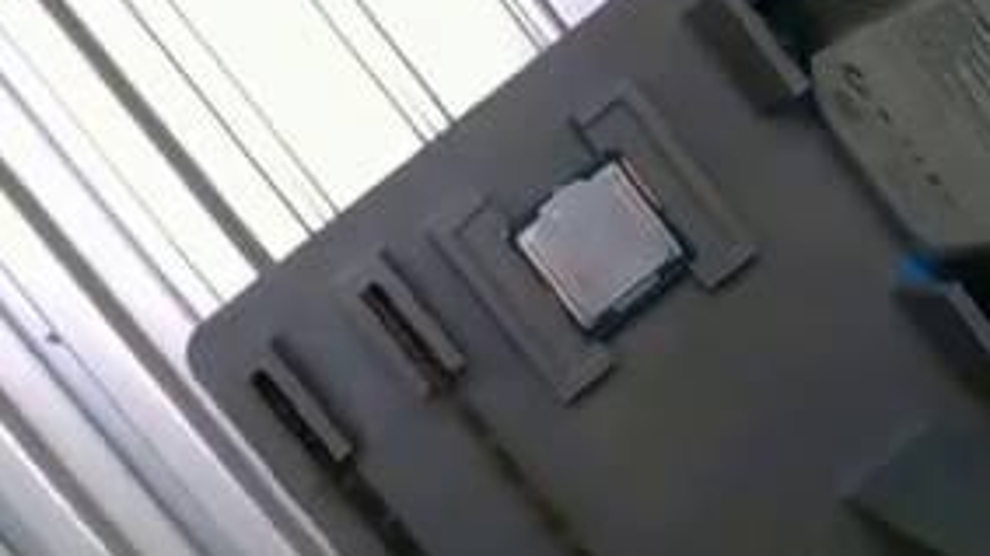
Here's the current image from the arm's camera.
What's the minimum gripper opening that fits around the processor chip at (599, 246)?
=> 32 mm.
